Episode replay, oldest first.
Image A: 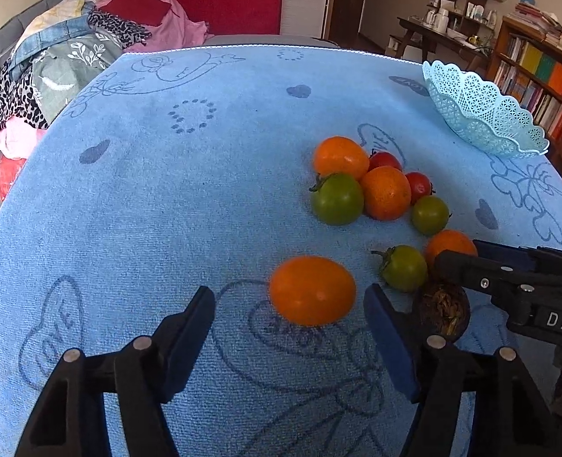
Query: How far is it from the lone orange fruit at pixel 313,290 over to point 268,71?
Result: Best guess: 321 millimeters.
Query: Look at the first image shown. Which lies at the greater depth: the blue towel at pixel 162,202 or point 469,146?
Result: Looks like point 469,146.
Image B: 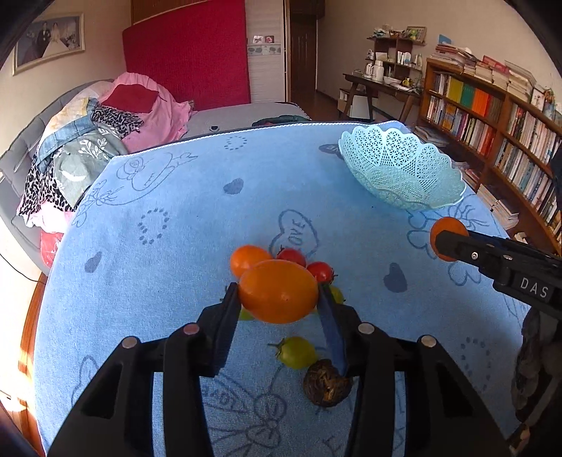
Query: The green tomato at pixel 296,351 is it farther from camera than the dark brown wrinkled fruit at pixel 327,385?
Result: Yes.
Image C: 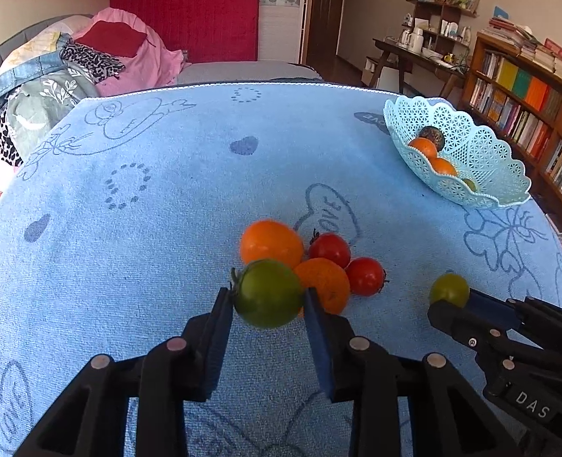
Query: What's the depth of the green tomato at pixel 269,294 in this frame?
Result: Maybe 112 millimeters.
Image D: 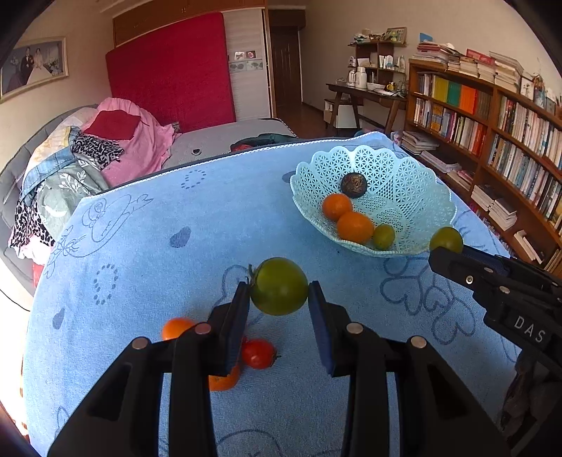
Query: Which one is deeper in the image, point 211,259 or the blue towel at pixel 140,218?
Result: The blue towel at pixel 140,218 sits farther back.
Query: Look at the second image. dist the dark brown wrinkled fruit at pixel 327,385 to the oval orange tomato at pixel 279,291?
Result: Roughly 92 millimeters.
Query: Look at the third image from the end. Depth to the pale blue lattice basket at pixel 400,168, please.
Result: The depth is 345 millimeters.
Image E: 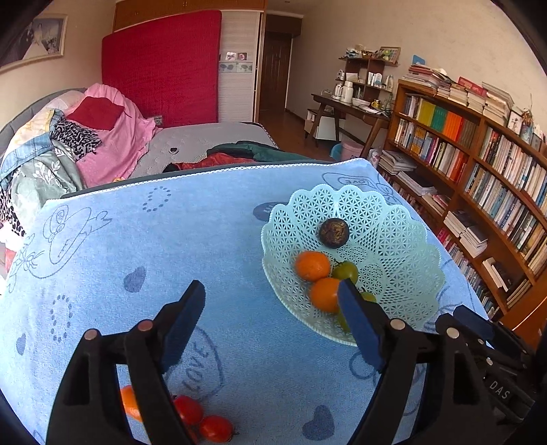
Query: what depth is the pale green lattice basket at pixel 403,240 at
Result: Its depth is about 248 millimeters.
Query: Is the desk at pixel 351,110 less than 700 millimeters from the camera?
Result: No.
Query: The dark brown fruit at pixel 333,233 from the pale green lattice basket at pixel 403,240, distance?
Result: I get 104 millimeters.
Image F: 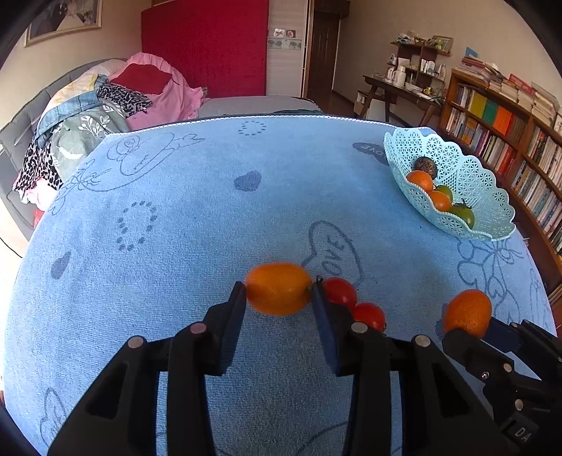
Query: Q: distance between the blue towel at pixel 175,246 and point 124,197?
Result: About 115 millimeters.
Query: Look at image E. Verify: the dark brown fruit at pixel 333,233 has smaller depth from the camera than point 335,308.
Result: No.
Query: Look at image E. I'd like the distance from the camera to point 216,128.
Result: Point 216,128 sits about 1806 millimeters away.
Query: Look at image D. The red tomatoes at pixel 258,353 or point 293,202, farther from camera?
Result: It's point 293,202.
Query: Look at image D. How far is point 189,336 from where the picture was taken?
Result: Approximately 68 millimeters.
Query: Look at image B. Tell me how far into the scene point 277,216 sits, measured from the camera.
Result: About 275 millimeters.
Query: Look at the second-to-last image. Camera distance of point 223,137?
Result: The depth is 1588 millimeters.
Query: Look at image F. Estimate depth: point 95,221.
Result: I'd say 178 millimeters.
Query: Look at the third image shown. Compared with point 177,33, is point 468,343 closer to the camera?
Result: Yes.
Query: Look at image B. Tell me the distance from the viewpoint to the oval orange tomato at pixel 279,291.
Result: Its depth is about 106 millimeters.
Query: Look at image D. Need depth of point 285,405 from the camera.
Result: The camera is 136 millimeters from point 285,405.
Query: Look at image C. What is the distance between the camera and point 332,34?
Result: I'd estimate 3990 millimeters.
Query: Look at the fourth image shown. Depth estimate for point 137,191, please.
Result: It's roughly 371 millimeters from the lens.
